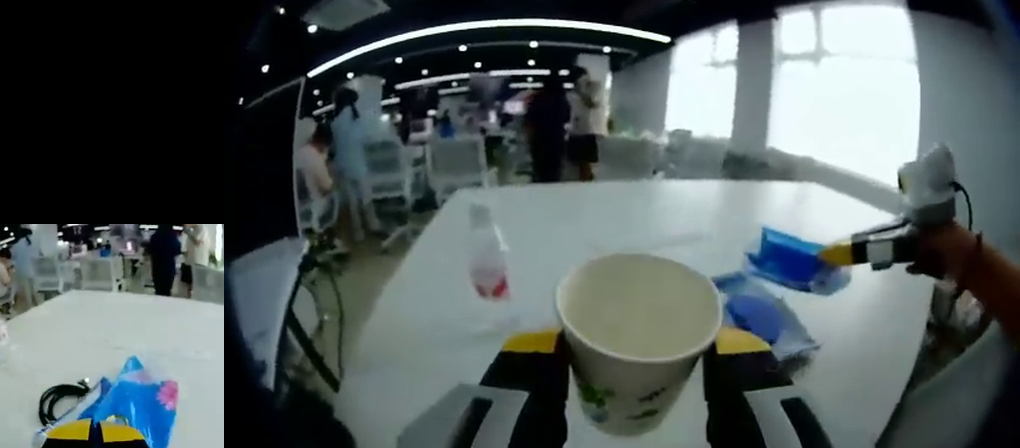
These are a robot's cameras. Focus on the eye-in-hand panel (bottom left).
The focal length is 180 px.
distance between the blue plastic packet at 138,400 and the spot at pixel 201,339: 46.2 centimeters
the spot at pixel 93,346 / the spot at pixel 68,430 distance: 41.7 centimeters
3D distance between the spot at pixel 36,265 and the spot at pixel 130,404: 262.2 centimeters
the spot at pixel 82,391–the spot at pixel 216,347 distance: 40.6 centimeters
